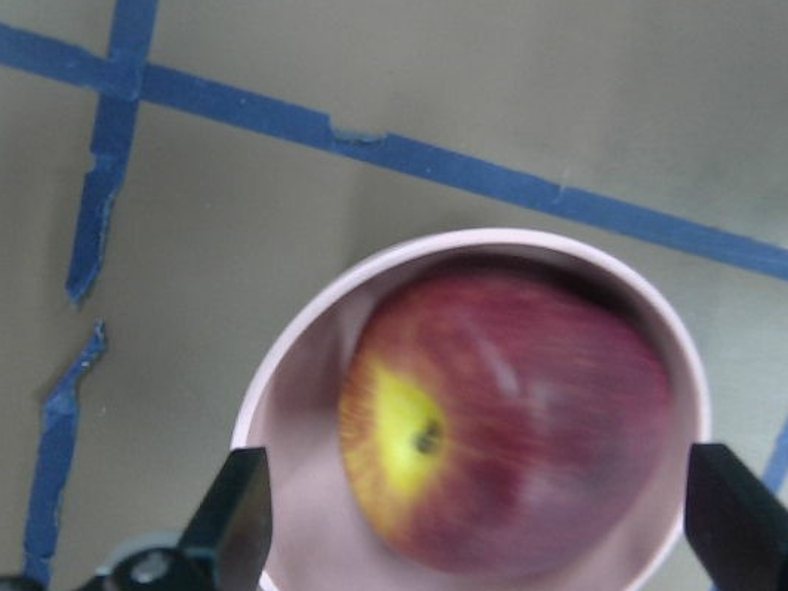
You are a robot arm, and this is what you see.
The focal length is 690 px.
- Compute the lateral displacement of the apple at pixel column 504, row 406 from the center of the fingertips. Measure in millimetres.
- Right: 8 mm
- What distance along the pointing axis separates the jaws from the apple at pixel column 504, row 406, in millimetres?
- 17 mm
